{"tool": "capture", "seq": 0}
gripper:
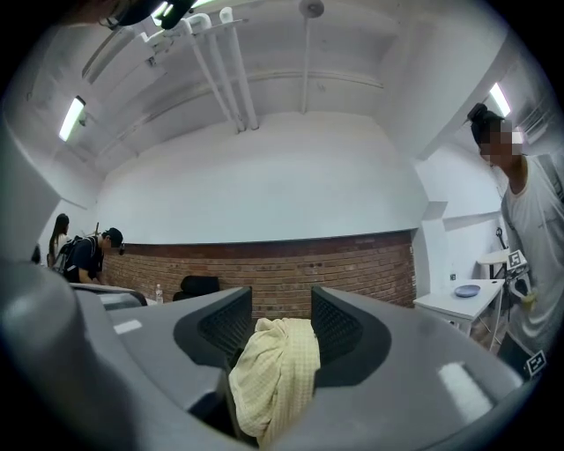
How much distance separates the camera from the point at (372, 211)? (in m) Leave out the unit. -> 1.12
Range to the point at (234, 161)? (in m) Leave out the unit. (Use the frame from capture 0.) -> 1.34
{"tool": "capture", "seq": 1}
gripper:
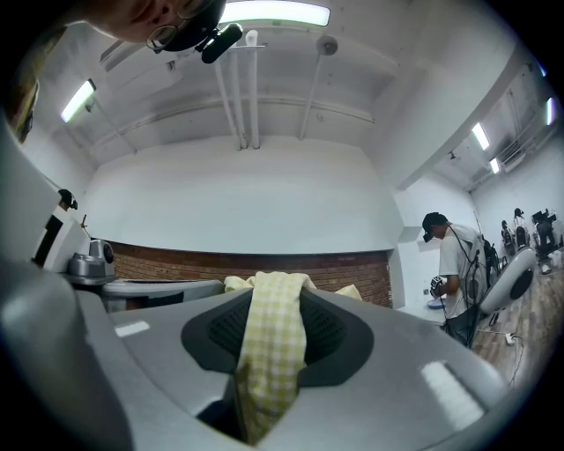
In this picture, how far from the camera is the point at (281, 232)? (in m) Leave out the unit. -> 1.29
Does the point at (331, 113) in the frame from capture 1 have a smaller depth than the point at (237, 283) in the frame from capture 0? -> No
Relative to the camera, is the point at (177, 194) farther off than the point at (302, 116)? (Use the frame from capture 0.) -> No
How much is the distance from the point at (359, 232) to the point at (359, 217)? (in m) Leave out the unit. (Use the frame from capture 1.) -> 0.19
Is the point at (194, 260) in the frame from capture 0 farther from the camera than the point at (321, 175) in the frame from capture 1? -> No
